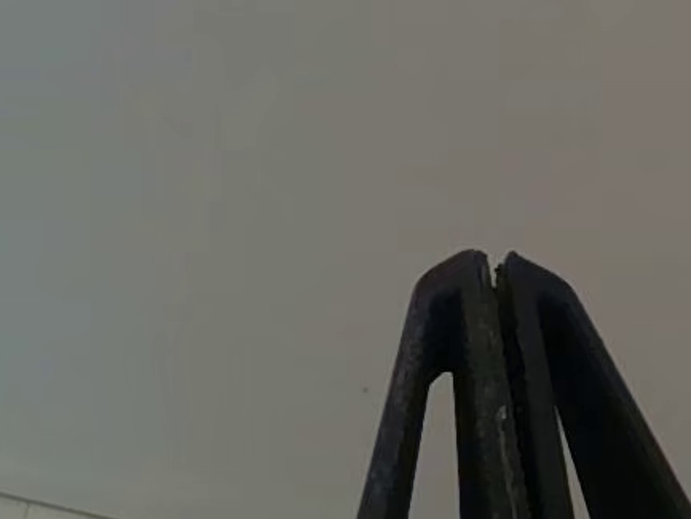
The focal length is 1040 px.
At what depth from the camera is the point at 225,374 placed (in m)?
0.825

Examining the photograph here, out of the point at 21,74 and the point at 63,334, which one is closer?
the point at 21,74

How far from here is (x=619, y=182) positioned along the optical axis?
2.034ft

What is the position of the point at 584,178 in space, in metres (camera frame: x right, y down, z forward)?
(0.145, -0.049, 0.626)

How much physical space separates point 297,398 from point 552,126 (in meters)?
0.322

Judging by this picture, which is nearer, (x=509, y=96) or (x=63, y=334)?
(x=509, y=96)

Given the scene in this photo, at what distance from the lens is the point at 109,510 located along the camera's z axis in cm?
98.9

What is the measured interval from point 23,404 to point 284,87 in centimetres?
44.3

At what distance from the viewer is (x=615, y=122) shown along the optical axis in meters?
0.599

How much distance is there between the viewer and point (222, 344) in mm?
806

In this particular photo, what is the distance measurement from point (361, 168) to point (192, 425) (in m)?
0.316

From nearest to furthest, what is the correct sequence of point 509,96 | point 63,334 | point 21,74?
1. point 509,96
2. point 21,74
3. point 63,334

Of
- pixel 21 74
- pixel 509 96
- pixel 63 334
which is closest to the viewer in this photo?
pixel 509 96

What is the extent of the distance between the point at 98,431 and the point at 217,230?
0.928ft

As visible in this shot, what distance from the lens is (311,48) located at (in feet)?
2.077

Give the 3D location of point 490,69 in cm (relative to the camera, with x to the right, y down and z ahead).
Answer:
(8.5, -10.9, 60.5)

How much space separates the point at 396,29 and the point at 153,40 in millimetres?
159

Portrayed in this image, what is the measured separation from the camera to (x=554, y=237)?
0.657 metres

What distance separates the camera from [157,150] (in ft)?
2.348

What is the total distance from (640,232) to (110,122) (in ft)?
1.171

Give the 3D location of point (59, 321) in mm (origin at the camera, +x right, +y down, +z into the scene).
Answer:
(-230, 52, 848)

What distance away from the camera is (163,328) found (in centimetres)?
81.7
